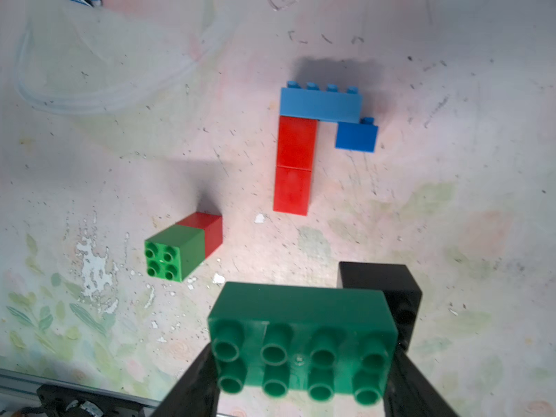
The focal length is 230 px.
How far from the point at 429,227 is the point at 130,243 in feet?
1.148

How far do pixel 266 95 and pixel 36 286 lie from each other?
0.431 meters

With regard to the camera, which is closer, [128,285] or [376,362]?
[376,362]

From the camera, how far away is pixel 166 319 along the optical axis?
33.2 centimetres

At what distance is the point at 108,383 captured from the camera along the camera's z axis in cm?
39.8

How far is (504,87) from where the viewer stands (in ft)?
0.592

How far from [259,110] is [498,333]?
33.0cm

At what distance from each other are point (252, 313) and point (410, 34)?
23.0cm

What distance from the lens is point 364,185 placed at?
0.741 feet

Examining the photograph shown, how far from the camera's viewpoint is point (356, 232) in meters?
0.239

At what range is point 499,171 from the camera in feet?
0.639

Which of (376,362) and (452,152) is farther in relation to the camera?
(452,152)

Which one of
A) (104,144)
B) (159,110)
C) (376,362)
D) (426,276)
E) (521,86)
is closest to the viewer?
(376,362)

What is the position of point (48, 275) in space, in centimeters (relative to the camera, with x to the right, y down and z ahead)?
(-33.1, 9.1, 36.3)

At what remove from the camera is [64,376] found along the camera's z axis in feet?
1.375

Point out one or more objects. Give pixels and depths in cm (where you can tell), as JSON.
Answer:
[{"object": "dark green long lego brick", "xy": [302, 343]}, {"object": "small dark blue brick", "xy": [356, 136], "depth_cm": 18.6}, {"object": "black brick", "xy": [378, 275]}, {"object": "light blue long brick", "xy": [321, 104], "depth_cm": 18.6}]

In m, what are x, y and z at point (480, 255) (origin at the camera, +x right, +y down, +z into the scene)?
(0.200, 0.044, 0.216)

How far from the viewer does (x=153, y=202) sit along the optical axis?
0.948 feet
